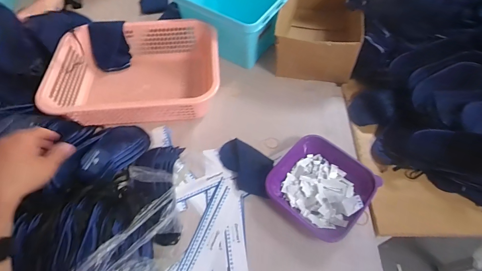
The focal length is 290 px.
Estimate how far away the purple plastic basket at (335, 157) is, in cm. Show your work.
Edges: (280, 158), (360, 215)
Actual span ≈ 20.2 cm
Span in the image = √((360 − 280)² + (215 − 158)²) = 98 px
Depth = focal length × actual span ÷ span in the image = 290 × 20.2 ÷ 98 = 59.8 cm
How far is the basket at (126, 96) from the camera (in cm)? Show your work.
Edges: (38, 87), (220, 72)
Actual span ≈ 46.2 cm
Span in the image = √((220 − 38)² + (87 − 72)²) = 183 px
Depth = focal length × actual span ÷ span in the image = 290 × 46.2 ÷ 183 = 73.2 cm
